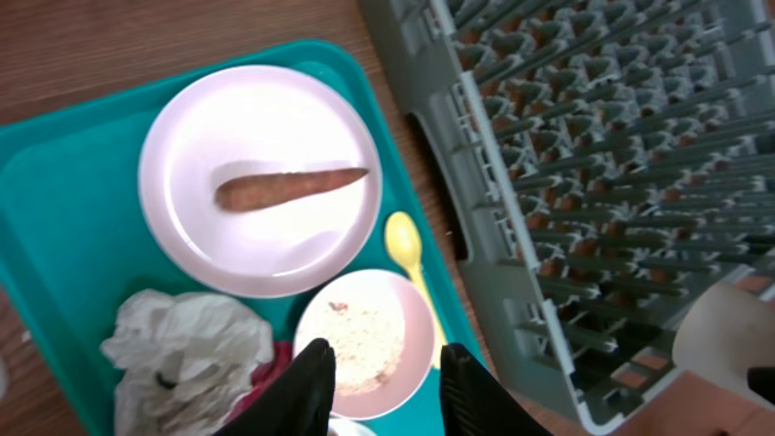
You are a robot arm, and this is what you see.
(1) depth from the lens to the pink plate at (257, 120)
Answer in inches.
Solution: 12.9
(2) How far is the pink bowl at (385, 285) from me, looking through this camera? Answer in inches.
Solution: 13.5
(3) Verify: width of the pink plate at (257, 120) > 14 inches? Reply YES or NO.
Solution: NO
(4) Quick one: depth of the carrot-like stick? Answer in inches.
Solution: 11.8
